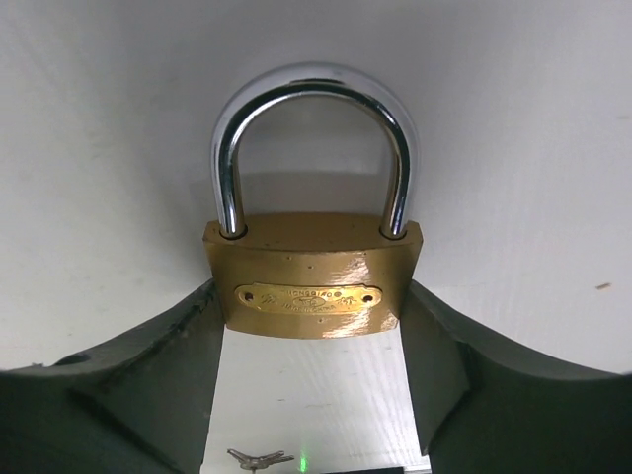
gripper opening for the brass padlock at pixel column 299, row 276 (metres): 0.053
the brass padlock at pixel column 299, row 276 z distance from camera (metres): 0.117
